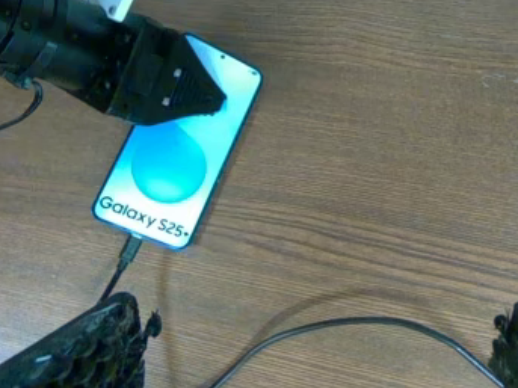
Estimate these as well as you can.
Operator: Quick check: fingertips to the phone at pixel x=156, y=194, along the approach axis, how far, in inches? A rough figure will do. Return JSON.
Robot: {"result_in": 10}
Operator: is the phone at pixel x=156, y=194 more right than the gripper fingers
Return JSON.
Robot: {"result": false}
